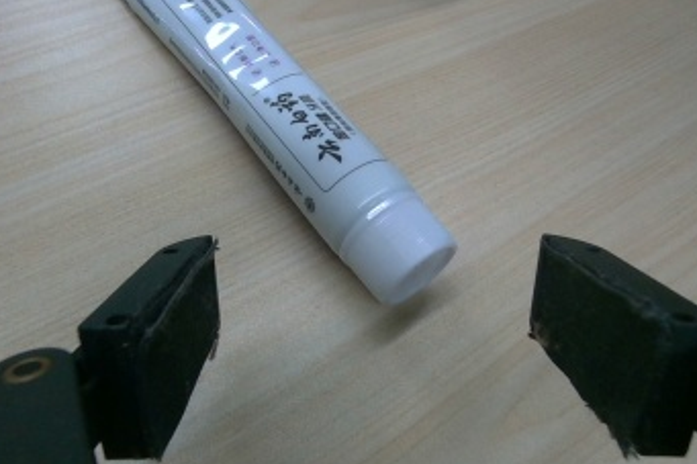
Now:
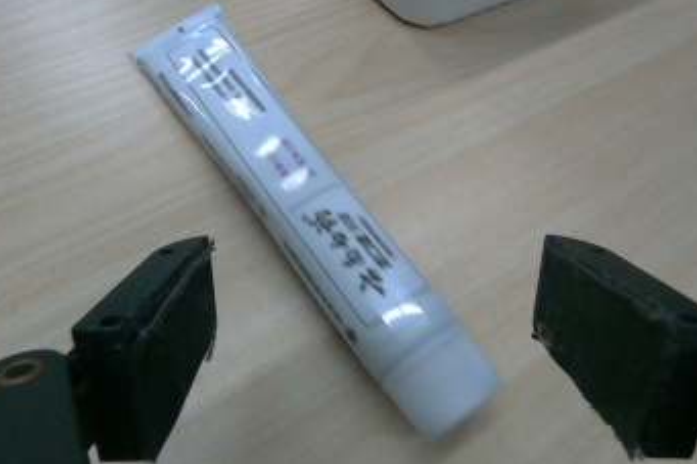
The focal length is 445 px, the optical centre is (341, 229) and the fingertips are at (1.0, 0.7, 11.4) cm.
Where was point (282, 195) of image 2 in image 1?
[246, 81]
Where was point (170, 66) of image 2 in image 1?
out of view
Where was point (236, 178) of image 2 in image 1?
[201, 74]
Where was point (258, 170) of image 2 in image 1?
[222, 61]
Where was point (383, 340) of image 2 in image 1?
[339, 202]
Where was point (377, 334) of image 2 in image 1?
[333, 195]
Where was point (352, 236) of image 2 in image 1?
[312, 113]
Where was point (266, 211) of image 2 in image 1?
[230, 99]
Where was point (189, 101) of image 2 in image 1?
[156, 7]
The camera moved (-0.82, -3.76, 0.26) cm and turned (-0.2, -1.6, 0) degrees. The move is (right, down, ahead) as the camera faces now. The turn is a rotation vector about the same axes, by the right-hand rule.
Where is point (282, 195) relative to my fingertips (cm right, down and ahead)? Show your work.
Match in image 1: (246, 81)
Lens distortion: small
Without the rotation = (246, 81) rotated by (0.2, 1.6, 0) degrees = (259, 80)
Parallax in y = 80 - 195 = -115 px
Pixels from centre = 80 - 229 = -149 px
Depth = (focal length * move down - pixels from centre * move ahead) / parallax = (445 * (-3.76) - (-149) * 0.26) / (-115) = (-1673.2 - (-38.74)) / (-115) = -1634.46 / (-115) = 14.2 cm
Right of the camera = (x - centre x) * depth / focal length = (282 - 341) * 14.2 / 445 = -1.9 cm
Down from the camera = (y - centre y) * depth / focal length = (195 - 229) * 14.2 / 445 = -1.1 cm
From the fingertips = (right, down, depth) - fingertips = (-1.9, -1.1, 14.2) - (1.0, 0.7, 11.4) = (-2.9, -1.8, 2.8) cm
Would the fingertips close on that exact spot? no
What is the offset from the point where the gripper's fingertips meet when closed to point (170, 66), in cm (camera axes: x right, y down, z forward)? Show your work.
Match in image 1: out of view, so can't triangulate
Depth ≈ 18.5 cm
Right of the camera = (x - centre x) * depth / focal length = (170 - 341) * 18.5 / 445 = -7.1 cm
Down from the camera = (y - centre y) * depth / focal length = (66 - 229) * 18.5 / 445 = -6.8 cm
From the fingertips = (right, down, depth) - fingertips = (-7.1, -6.8, 18.5) - (1.0, 0.7, 11.4) = (-8.1, -7.5, 7.1) cm
Would the fingertips close on that exact spot? no
